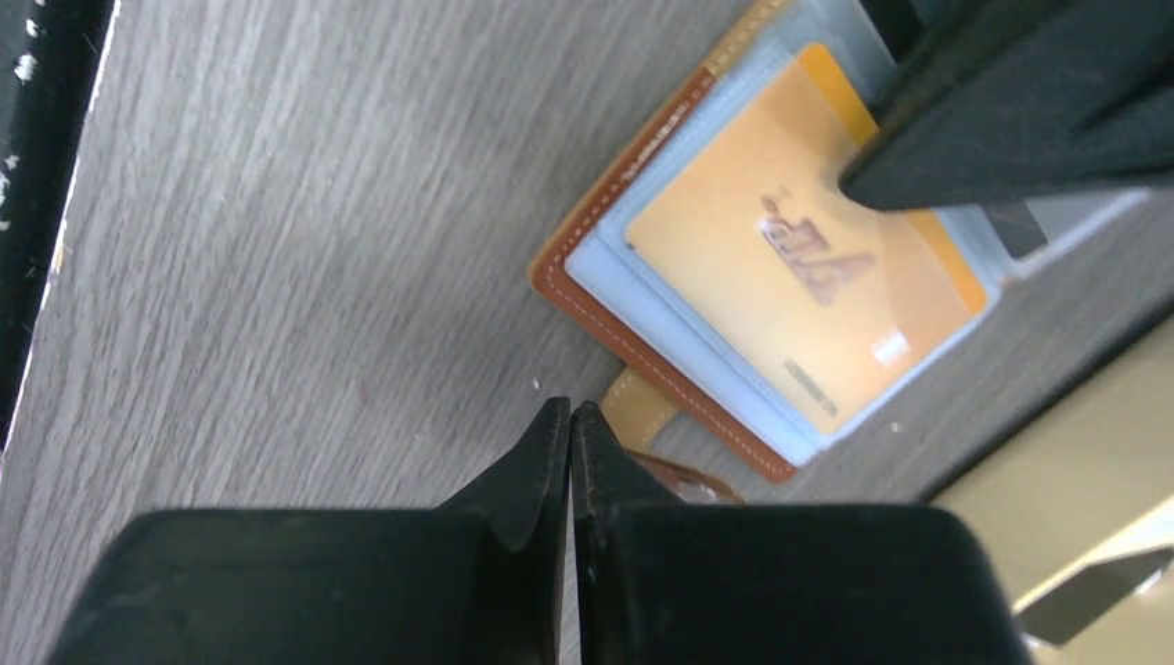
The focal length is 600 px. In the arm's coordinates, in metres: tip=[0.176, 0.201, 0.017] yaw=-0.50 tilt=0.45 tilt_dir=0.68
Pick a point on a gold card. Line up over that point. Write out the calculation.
Gold card: pixel (834, 287)
Where the gripper would land: (561, 392)
Error right in the image ≈ 0.062 m
Error up in the image ≈ 0.033 m
Image right, in the arm's axes = (cos(yaw), sin(yaw)) = (cos(-0.50), sin(-0.50)) = (0.878, -0.479)
Image up, in the arm's axes = (-sin(yaw), cos(yaw)) = (0.479, 0.878)
Move = error right × image right + error up × image up = 0.062 × (0.878, -0.479) + 0.033 × (0.479, 0.878) = (0.070, -0.001) m
New position = tip + move = (0.176, 0.201) + (0.070, -0.001) = (0.246, 0.200) m
Distance to move = √(0.070² + (-0.001)²) = 0.070 m
Lined up already (within 0.02 m)? 0.070 ≥ 0.02, so no
